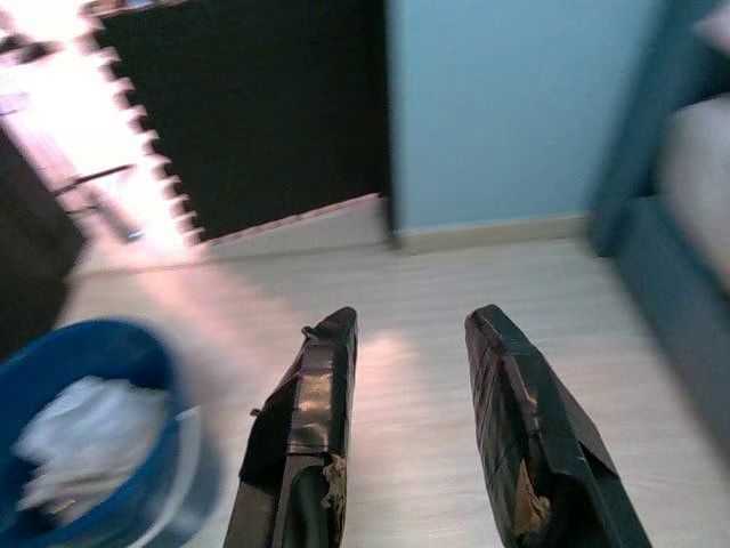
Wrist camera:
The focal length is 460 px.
dist the spot at (521, 128) to the spot at (560, 171)?
A. 9 centimetres
B. 14 centimetres
C. 5 centimetres
B.
Of the two, the spot at (351, 79) and the spot at (151, 339), which is closest to the camera?
A. the spot at (151, 339)
B. the spot at (351, 79)
A.
what's the real distance the spot at (405, 226) to the spot at (590, 177)
A. 25 centimetres
B. 90 centimetres
C. 59 centimetres
D. 39 centimetres
D.
